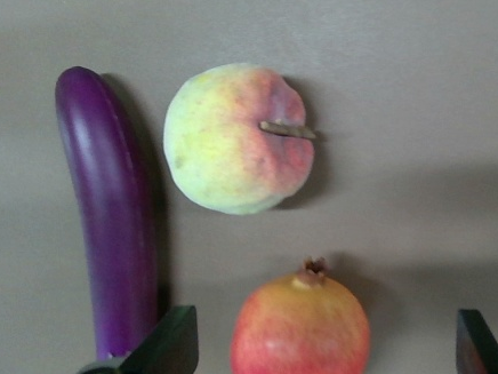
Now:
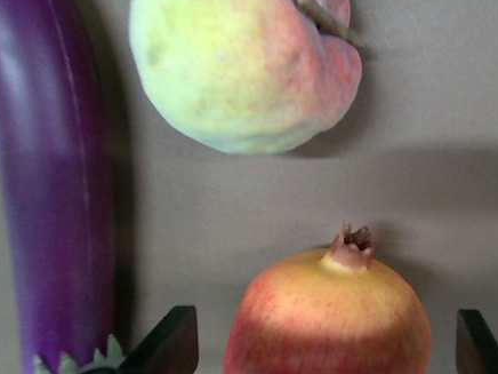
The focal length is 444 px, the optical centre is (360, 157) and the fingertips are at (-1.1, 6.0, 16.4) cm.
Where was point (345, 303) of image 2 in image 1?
[303, 308]
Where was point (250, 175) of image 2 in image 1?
[245, 225]
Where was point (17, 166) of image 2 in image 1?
[97, 226]
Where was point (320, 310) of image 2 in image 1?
[287, 313]
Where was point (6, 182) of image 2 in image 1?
[89, 237]
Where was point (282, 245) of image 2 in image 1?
[271, 271]
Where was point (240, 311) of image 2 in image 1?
[240, 318]
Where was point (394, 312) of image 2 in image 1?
[336, 313]
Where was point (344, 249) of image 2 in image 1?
[305, 273]
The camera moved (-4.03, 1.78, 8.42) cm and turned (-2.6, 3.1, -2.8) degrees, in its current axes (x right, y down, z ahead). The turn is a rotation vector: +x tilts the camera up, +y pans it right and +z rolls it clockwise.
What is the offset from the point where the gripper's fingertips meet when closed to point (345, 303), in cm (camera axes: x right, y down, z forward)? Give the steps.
Same point in image 1: (303, 308)
Lens distortion: small
Without the rotation = (303, 308) rotated by (2.6, -3.1, 2.8) degrees = (273, 284)
Parallax in x = 273 - 345 = -72 px
Pixels from centre = 273 - 360 = -87 px
Depth = (focal length × move right - pixels from centre × move ahead) / parallax = (444 × (-4.03) - (-87) × 8.42) / (-72) = (-1789.32 - (-732.54)) / (-72) = -1056.78 / (-72) = 14.7 cm
Right of the camera = (x - centre x) × depth / focal length = (345 - 360) × 14.7 / 444 = -0.5 cm
Down from the camera = (y - centre y) × depth / focal length = (303 - 157) × 14.7 / 444 = 4.8 cm
Offset = (right, down, depth) - fingertips = (-0.5, 4.8, 14.7) - (-1.1, 6.0, 16.4) = (0.6, -1.2, -1.7) cm
If I closed now, would that point be between the fingertips? maybe
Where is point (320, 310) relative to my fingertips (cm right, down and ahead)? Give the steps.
Same point in image 1: (287, 313)
Lens distortion: small
Without the rotation = (287, 313) rotated by (2.6, -3.1, 2.8) degrees = (256, 288)
Parallax in x = 256 - 320 = -64 px
Pixels from centre = 256 - 360 = -104 px
Depth = (focal length × move right - pixels from centre × move ahead) / parallax = (444 × (-4.03) - (-104) × 8.42) / (-64) = (-1789.32 - (-875.68)) / (-64) = -913.64 / (-64) = 14.3 cm
Right of the camera = (x - centre x) × depth / focal length = (320 - 360) × 14.3 / 444 = -1.3 cm
Down from the camera = (y - centre y) × depth / focal length = (310 - 157) × 14.3 / 444 = 4.9 cm
Offset = (right, down, depth) - fingertips = (-1.3, 4.9, 14.3) - (-1.1, 6.0, 16.4) = (-0.2, -1.1, -2.1) cm
If I closed now, would that point be between the fingertips? maybe
